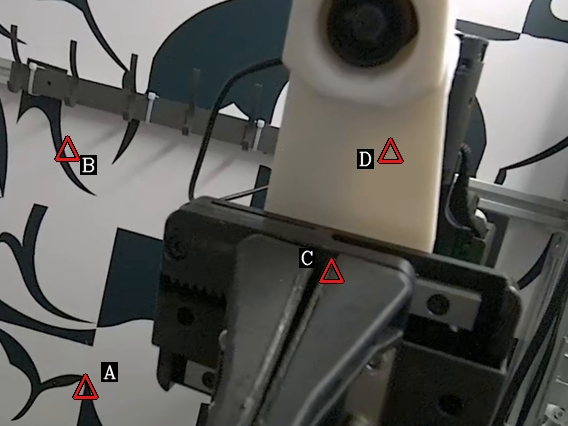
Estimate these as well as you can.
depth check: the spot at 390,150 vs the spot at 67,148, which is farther spot at 67,148
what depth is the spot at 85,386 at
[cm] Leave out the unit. 77.1
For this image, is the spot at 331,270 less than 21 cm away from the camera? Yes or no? Yes
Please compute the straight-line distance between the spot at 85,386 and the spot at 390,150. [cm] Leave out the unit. 72.7
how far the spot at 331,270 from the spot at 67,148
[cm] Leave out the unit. 67.3
